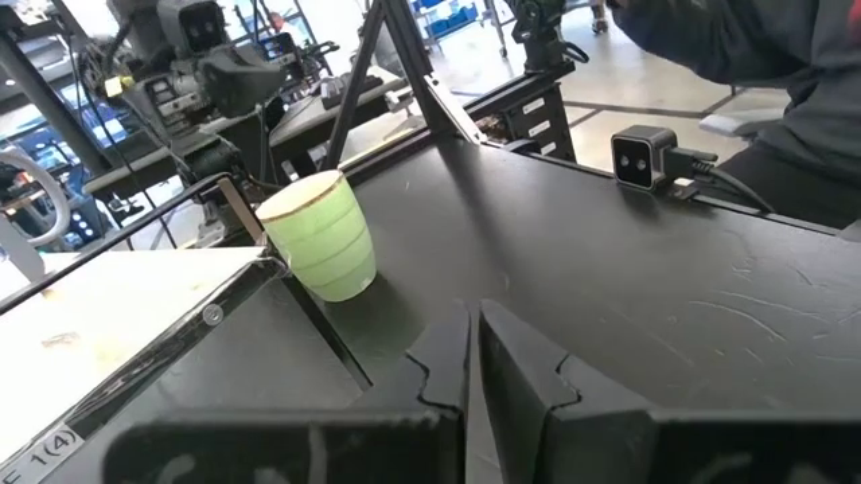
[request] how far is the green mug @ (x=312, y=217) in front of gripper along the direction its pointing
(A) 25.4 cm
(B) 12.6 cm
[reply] A
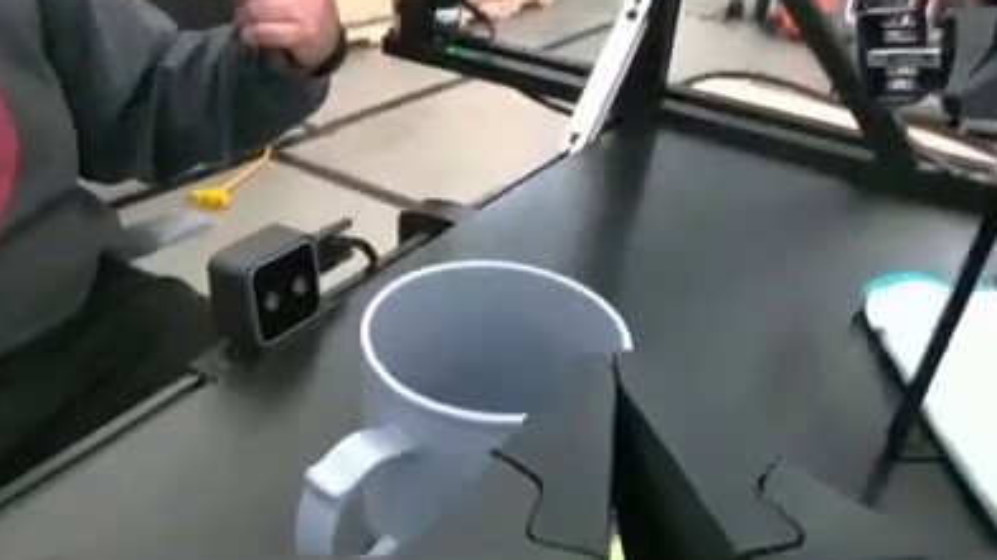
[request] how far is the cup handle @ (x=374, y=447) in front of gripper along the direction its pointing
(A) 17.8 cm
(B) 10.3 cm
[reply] B
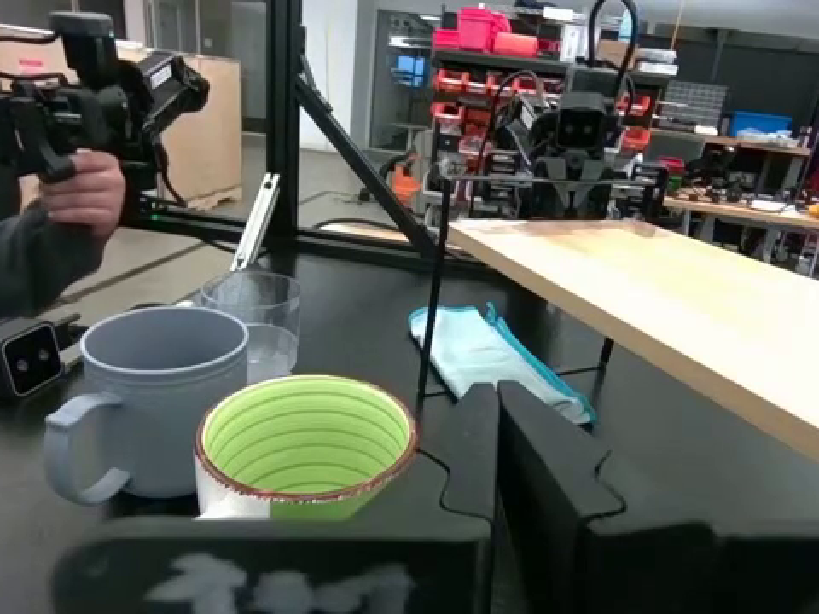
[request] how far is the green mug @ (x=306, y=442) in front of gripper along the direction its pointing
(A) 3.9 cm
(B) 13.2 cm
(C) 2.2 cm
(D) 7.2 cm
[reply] B
